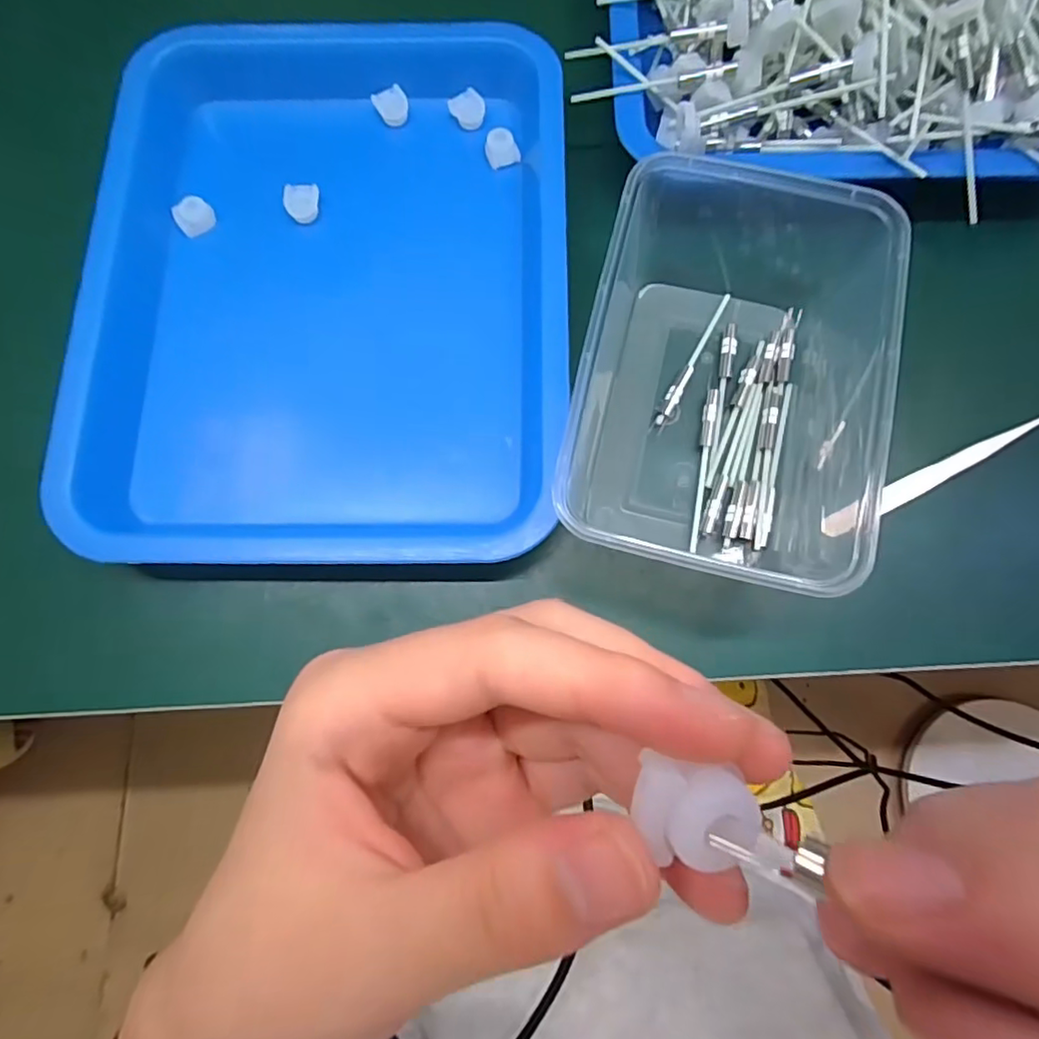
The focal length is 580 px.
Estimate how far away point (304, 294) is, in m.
0.27
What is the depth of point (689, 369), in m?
0.28
